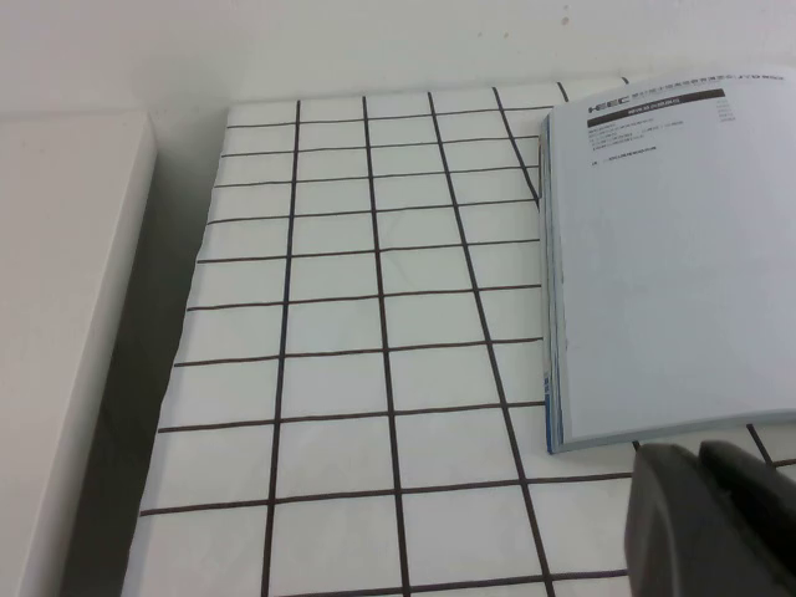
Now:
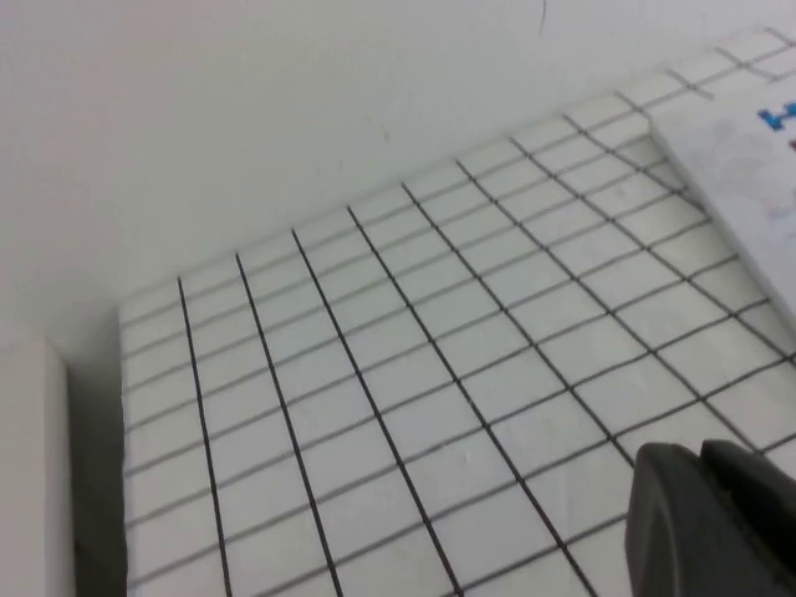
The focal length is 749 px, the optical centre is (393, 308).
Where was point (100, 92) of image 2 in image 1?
out of view
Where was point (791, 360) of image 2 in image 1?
out of view
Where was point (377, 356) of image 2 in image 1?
[487, 236]
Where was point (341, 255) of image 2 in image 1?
[472, 132]
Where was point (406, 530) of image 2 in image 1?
[477, 405]
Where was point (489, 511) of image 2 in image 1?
[572, 417]
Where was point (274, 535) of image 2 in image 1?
[336, 364]
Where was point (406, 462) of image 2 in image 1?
[493, 343]
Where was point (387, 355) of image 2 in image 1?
[498, 239]
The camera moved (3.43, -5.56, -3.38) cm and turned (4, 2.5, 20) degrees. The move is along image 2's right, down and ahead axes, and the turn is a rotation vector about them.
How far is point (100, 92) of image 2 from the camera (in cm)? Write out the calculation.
In image 1: out of view, so can't triangulate
Depth by eye ≈ 50.2 cm
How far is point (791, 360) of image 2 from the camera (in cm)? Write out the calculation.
In image 1: out of view, so can't triangulate
Depth by eye ≈ 39.1 cm
